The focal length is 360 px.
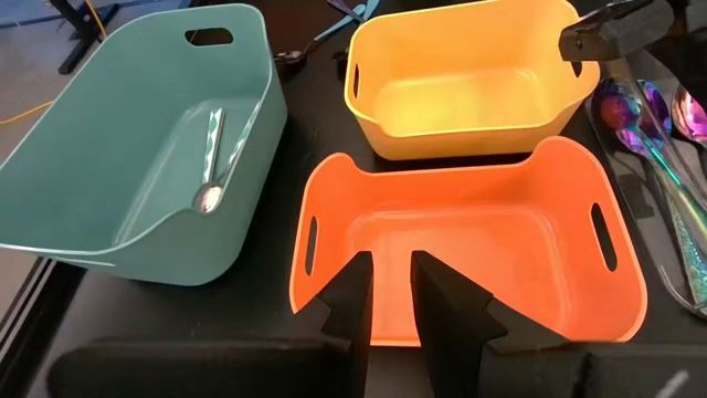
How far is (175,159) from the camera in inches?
16.72

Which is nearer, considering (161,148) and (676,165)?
(676,165)

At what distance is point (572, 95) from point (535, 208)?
0.338ft

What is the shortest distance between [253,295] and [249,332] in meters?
0.03

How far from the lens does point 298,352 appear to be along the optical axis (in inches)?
1.36

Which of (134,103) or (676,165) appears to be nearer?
(676,165)

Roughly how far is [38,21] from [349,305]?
12.994 feet

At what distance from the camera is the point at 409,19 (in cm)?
35.8

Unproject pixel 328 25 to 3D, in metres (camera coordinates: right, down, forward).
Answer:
(-0.041, -0.254, 0.514)

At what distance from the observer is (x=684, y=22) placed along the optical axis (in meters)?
0.20

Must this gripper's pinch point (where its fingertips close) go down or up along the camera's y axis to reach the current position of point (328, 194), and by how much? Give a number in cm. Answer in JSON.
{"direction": "up", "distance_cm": 2.6}

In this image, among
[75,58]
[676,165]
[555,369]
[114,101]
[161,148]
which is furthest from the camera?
[75,58]

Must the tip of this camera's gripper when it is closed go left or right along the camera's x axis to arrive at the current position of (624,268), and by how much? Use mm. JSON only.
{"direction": "right", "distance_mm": 143}

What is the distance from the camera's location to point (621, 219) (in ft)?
0.69

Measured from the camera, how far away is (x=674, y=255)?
26.7 centimetres

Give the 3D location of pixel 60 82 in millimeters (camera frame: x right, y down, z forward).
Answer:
(-1894, -767, 2258)

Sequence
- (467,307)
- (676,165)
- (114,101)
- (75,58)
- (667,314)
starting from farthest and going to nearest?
1. (75,58)
2. (114,101)
3. (676,165)
4. (667,314)
5. (467,307)

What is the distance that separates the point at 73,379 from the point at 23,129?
2819mm

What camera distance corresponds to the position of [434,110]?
384mm

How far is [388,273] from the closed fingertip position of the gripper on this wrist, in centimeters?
19.7

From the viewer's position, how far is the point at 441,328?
7.7 cm

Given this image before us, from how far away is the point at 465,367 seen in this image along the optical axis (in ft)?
0.21

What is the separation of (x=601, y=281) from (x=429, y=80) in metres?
0.27

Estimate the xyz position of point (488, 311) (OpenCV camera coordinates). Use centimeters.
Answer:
(2.5, 2.1, 6.8)

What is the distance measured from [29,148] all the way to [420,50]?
1.237 feet

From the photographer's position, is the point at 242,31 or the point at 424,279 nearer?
the point at 424,279

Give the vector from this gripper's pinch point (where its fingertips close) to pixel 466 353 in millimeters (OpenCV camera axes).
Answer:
(10, 8, -45)
